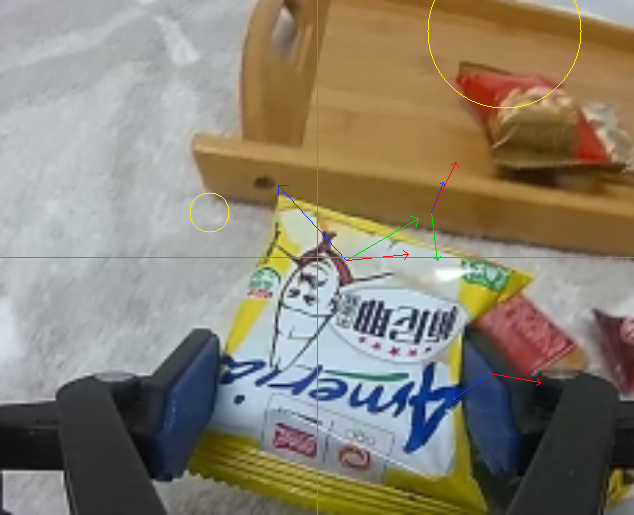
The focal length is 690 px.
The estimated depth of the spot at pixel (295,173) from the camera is 0.27 meters.
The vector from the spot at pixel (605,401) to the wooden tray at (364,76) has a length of 0.30 meters.
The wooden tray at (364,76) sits 0.37 meters from the camera.
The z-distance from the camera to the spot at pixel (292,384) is 0.14 meters.
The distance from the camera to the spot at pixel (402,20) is 0.44 meters.
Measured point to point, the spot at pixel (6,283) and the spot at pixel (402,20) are 0.31 meters apart.
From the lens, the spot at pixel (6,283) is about 0.25 meters away.
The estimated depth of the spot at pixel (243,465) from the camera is 0.14 meters.
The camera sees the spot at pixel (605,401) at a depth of 0.09 meters.
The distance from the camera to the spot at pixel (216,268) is 0.26 meters.
